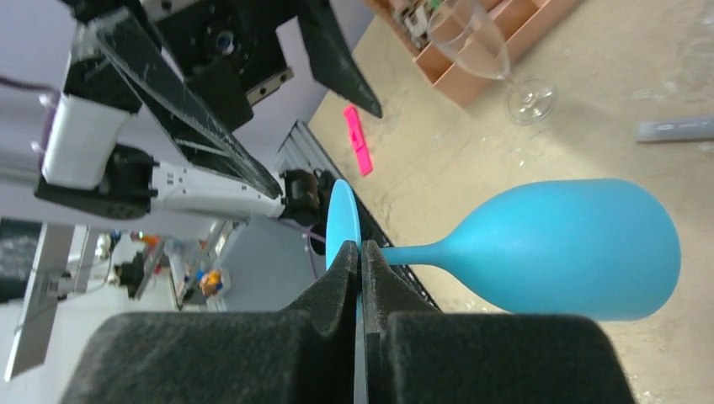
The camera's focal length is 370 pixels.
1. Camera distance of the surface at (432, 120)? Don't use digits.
Six hundred sixteen millimetres
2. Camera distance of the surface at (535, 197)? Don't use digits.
One hundred eighty-three millimetres
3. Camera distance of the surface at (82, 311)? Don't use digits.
Two thousand three hundred six millimetres
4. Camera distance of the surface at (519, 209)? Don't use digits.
One hundred eighty-one millimetres
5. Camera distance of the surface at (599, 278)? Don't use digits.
One hundred sixty-eight millimetres
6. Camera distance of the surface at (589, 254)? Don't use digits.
One hundred sixty-eight millimetres
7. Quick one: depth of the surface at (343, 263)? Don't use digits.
One hundred twelve millimetres
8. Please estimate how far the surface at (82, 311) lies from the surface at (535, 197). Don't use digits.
Two thousand nine hundred seventeen millimetres
